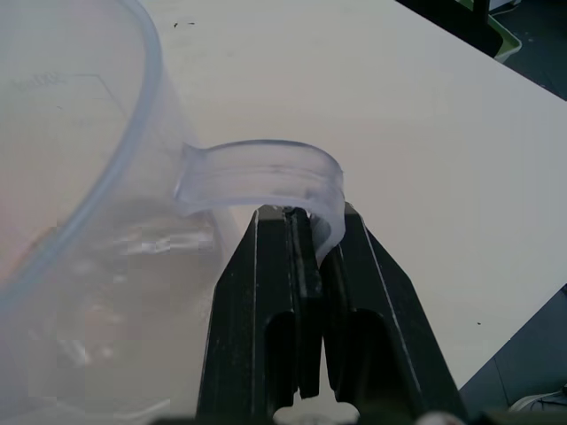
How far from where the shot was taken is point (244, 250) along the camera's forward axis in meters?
0.068

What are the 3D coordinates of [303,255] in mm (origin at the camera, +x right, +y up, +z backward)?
(4, -9, -66)

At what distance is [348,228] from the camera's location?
70 millimetres

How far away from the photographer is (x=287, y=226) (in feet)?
0.234

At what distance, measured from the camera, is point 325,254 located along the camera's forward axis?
0.224 ft

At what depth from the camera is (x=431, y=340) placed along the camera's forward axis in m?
0.061

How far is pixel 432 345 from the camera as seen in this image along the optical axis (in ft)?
0.198

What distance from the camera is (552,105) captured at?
9.32 inches

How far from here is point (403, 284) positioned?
0.209ft

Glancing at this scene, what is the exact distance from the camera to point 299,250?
0.066m
